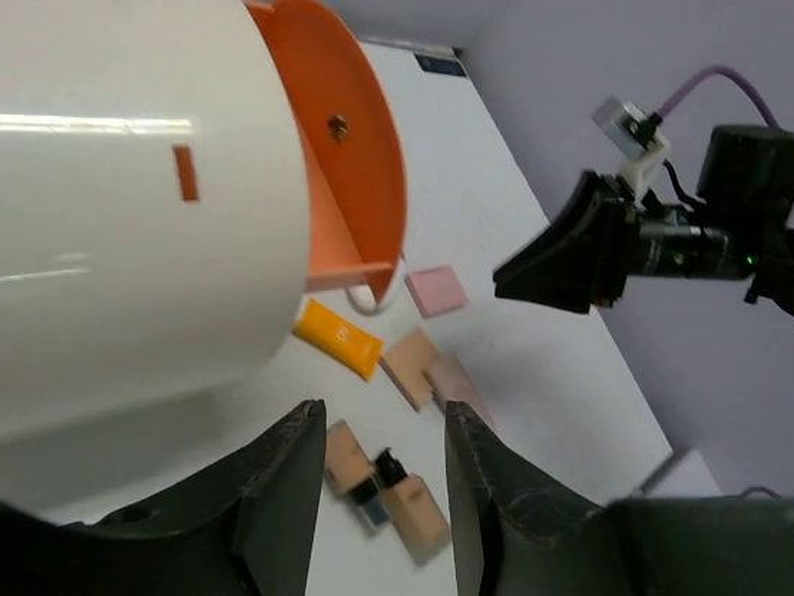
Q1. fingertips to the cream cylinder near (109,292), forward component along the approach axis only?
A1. About 73mm, forward only.

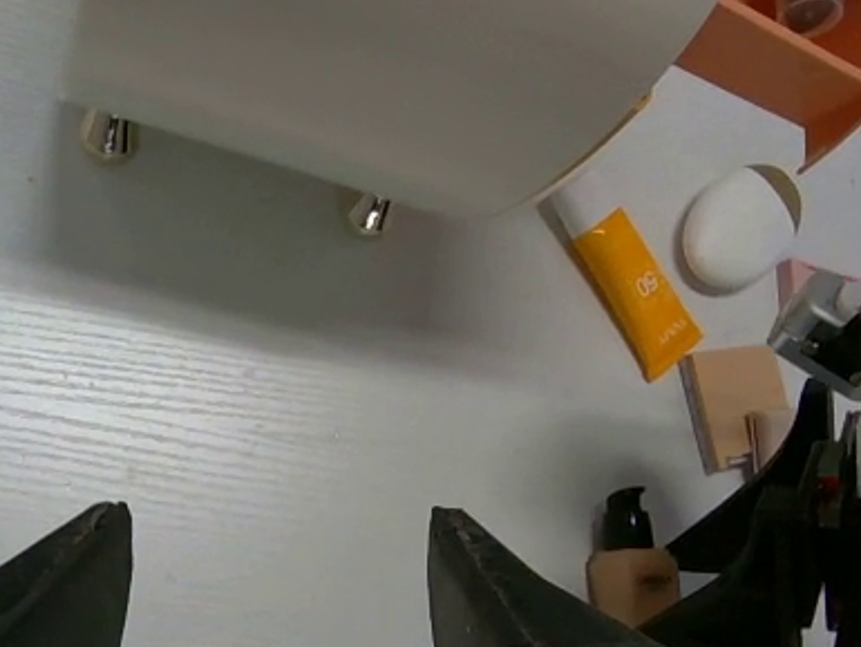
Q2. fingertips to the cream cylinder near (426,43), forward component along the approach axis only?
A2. About 164mm, forward only.

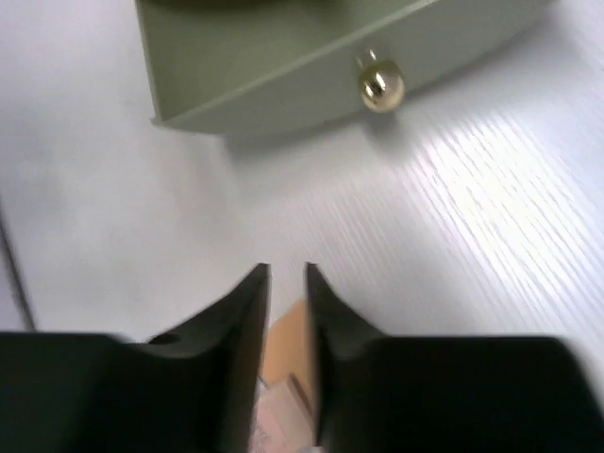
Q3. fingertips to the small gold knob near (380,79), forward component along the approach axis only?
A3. About 85mm, forward only.

